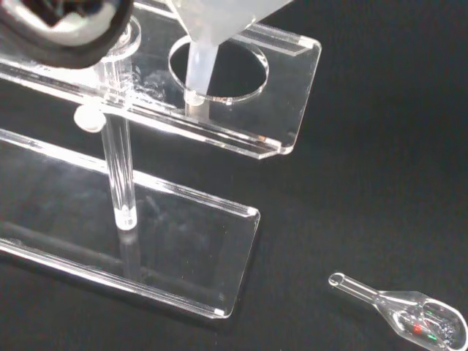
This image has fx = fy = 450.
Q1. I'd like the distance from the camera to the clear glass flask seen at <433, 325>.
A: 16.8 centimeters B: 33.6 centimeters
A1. B

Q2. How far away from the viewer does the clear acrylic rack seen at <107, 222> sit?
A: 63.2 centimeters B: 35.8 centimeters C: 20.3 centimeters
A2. B

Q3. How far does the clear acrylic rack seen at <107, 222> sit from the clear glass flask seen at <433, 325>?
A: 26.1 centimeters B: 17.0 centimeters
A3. A

